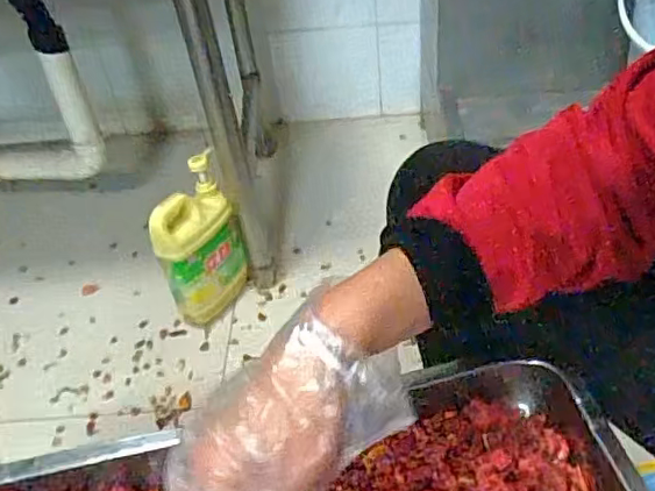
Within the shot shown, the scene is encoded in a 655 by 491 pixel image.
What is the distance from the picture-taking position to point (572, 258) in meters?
0.371

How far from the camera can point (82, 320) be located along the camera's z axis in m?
1.081

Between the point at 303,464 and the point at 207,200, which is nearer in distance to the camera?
the point at 303,464

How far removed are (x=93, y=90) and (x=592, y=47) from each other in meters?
0.958

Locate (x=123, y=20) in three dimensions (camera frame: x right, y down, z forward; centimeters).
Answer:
(-39.5, -43.8, 128.6)

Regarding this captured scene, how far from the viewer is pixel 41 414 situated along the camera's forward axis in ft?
3.139

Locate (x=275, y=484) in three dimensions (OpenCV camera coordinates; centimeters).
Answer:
(-2.4, 11.1, 30.3)

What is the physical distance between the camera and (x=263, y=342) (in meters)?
1.035

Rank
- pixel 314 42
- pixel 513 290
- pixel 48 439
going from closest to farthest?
pixel 513 290 < pixel 48 439 < pixel 314 42

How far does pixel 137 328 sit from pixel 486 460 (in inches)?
30.35

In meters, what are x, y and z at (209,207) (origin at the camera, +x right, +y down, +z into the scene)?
(-0.171, -0.055, 0.960)

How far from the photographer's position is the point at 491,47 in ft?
3.478

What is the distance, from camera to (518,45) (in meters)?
1.061

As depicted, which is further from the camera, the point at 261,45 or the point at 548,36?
the point at 261,45

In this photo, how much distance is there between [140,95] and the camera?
1.387 meters

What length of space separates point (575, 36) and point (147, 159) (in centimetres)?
88.0

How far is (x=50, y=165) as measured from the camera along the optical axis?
1.133 meters

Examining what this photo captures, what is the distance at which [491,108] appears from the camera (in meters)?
1.108

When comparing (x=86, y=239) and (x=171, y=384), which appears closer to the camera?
(x=171, y=384)

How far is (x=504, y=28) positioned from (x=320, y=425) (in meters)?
0.912

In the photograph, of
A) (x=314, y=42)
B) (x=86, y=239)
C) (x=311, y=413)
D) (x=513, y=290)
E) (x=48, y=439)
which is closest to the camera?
(x=311, y=413)

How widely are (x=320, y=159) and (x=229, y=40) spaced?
31.3cm

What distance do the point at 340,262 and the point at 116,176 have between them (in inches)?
21.48
